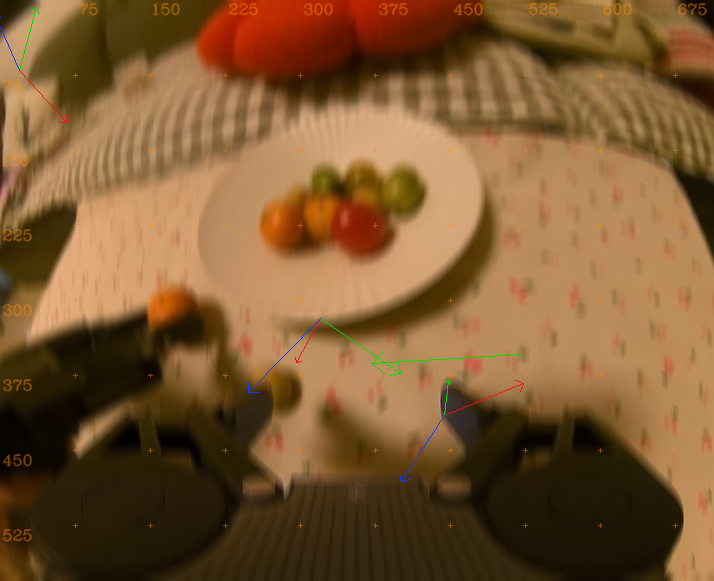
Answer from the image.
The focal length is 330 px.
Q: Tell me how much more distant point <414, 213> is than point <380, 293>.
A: 4.4cm
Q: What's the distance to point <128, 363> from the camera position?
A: 13.7cm
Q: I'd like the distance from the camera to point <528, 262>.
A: 21.6cm
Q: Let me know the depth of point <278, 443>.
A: 19.2cm
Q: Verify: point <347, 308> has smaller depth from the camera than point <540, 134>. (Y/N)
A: Y
